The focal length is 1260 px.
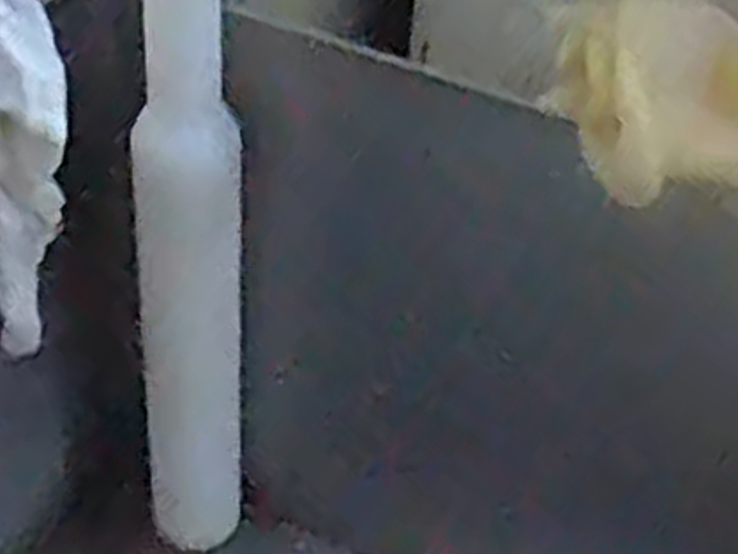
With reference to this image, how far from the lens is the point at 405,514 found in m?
0.712

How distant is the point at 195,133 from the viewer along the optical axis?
1.933 ft

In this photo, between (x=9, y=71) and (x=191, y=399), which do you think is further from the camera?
(x=191, y=399)

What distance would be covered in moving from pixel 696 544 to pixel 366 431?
0.604 ft

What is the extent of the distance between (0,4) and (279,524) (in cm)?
35.2

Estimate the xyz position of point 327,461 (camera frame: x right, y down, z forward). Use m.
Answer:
(-0.023, 0.104, 0.716)

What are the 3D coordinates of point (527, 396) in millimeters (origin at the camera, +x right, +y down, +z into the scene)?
(81, 61, 645)

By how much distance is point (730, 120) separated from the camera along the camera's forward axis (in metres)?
0.511

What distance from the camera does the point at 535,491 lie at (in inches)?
26.41

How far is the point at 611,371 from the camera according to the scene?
0.612 m

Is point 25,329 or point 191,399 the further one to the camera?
point 191,399

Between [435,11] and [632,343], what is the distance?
218 mm

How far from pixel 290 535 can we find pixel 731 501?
10.39 inches

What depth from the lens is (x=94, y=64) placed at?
651 mm

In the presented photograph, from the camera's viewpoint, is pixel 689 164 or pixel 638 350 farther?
pixel 638 350

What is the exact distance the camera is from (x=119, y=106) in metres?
0.662

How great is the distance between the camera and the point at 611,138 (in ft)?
1.648

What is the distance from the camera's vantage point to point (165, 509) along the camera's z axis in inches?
29.09

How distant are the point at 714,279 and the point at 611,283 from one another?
0.168ft

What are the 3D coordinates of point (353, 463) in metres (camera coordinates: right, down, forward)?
(-0.008, 0.104, 0.709)

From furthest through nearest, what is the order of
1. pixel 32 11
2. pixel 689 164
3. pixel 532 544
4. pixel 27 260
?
pixel 532 544 → pixel 27 260 → pixel 32 11 → pixel 689 164

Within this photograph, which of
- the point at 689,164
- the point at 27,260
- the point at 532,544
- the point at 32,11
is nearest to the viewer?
the point at 689,164

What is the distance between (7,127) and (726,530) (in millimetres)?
391
